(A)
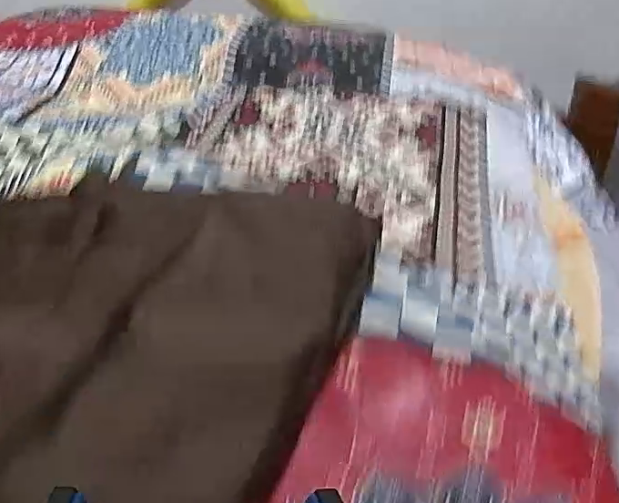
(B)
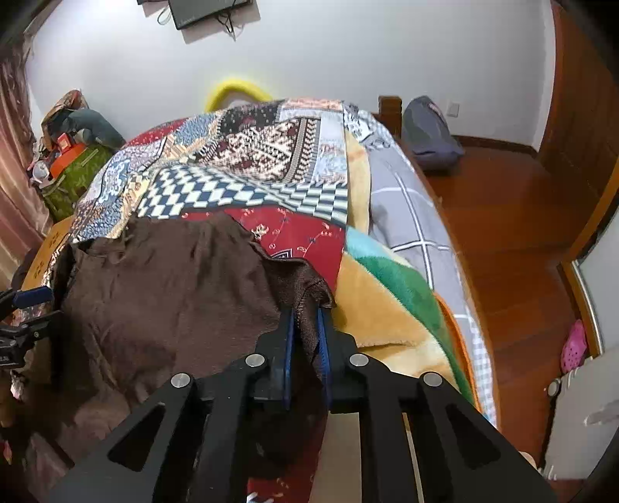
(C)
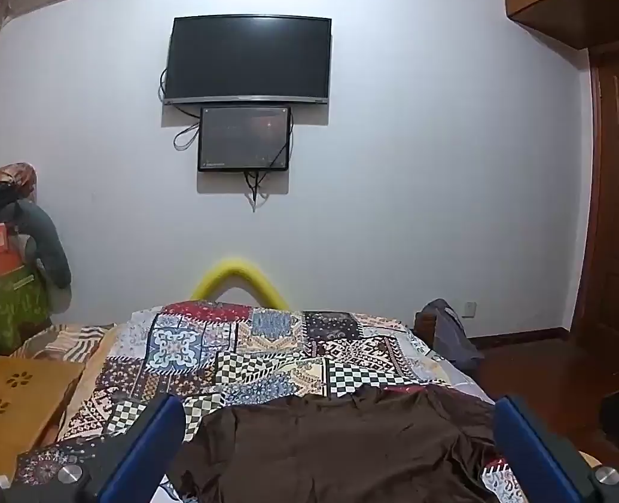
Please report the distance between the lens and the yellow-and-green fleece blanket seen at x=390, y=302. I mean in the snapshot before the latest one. About 13.9 centimeters
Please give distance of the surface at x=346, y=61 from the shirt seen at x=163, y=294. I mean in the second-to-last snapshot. About 130.1 centimeters
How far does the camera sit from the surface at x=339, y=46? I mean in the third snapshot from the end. About 51.3 centimeters
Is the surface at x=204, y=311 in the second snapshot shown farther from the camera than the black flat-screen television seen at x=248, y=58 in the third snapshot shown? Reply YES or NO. NO
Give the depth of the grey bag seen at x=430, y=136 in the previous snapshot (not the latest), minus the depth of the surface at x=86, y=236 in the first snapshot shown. 66.3 centimeters
